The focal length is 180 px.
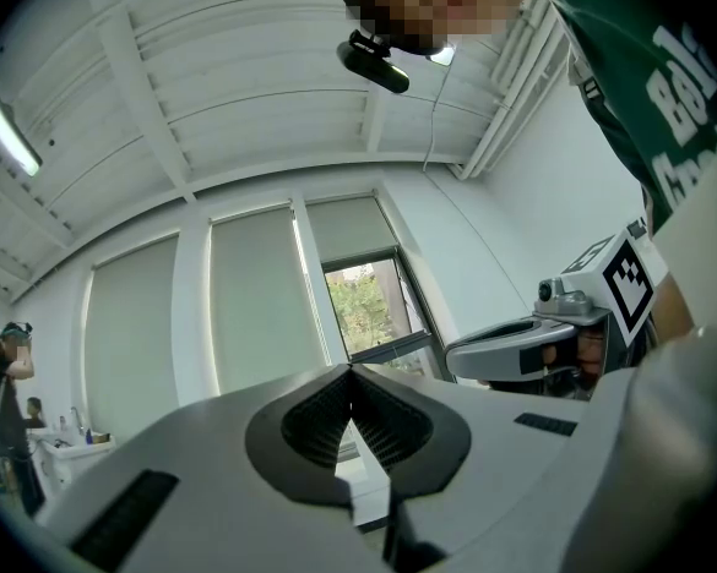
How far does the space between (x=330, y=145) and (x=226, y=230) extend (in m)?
1.08

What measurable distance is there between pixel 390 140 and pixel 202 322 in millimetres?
1990

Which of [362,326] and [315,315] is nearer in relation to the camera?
[315,315]

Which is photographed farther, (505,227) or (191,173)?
(505,227)

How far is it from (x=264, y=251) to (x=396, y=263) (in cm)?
105.6

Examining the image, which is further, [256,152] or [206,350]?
[256,152]

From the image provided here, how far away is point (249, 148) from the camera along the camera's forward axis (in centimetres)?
99.5

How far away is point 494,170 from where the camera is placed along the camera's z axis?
5.424 ft

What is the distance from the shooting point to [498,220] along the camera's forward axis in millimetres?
1588

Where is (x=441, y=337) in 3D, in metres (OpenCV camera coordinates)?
(0.607, 0.374, 1.277)

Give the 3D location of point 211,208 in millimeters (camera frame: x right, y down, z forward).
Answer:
(-1124, -589, 1103)

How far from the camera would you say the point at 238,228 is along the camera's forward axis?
1244mm

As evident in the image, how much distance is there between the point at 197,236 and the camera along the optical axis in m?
1.02

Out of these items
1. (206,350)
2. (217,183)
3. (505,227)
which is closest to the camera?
(206,350)

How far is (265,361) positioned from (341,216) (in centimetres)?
122.1

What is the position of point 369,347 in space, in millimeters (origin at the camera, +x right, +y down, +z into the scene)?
(86, 464, 1382)

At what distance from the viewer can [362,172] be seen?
1437 millimetres

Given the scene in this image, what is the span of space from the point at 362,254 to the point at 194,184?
1383 mm

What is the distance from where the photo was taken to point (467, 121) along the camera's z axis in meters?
1.26

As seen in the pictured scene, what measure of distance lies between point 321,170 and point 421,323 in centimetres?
147.7

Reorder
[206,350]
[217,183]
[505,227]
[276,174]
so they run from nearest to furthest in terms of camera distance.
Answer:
[206,350] → [217,183] → [276,174] → [505,227]

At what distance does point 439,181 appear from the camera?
1610 mm

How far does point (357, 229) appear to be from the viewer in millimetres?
1448
